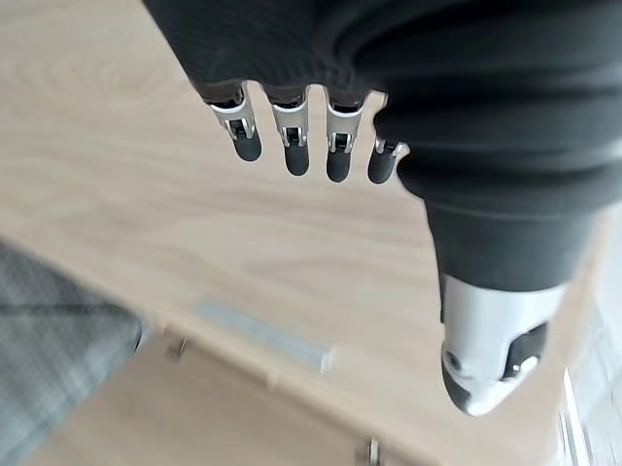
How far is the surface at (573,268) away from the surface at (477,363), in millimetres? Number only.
31
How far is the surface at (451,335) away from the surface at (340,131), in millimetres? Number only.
115
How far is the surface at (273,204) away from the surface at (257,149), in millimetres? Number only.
196
